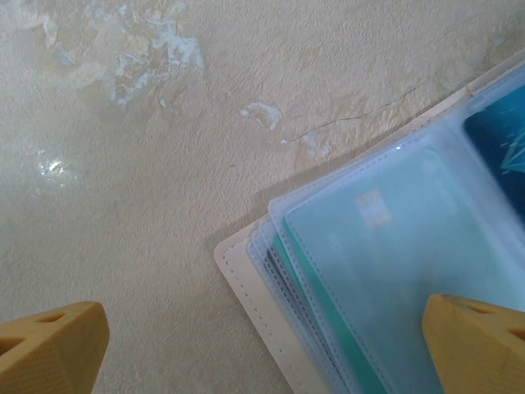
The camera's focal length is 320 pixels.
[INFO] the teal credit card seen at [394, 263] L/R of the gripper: Right
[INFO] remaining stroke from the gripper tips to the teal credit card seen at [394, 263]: 0.010 m
